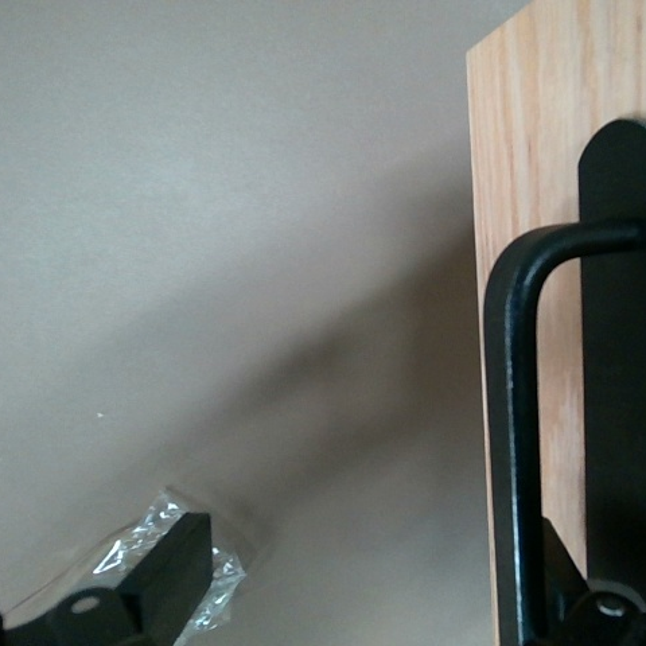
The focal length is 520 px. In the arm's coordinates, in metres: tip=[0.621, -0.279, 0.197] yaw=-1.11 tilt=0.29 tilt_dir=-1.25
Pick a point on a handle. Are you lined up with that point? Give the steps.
Handle: at (516, 405)
Where the gripper would land: (298, 356)
Offset right in the image ≈ 0.018 m
Offset up in the image ≈ 0.049 m (measured in the arm's xy plane; from this camera angle, the point appears below the landing spot)
Image right, in the arm's axes = (cos(yaw), sin(yaw)) = (cos(-1.11), sin(-1.11)) = (0.445, -0.896)
Image up, in the arm's axes = (-sin(yaw), cos(yaw)) = (0.896, 0.445)
Move = offset right × image right + offset up × image up = 0.018 × (0.445, -0.896) + 0.049 × (0.896, 0.445) = (0.052, 0.006) m
Target = tip + move = (0.621, -0.279) + (0.052, 0.006) = (0.673, -0.273) m
Length of the move = √(0.052² + 0.006²) = 0.052 m
Lined up (within 0.02 m)? 0.052 ≥ 0.02, so no
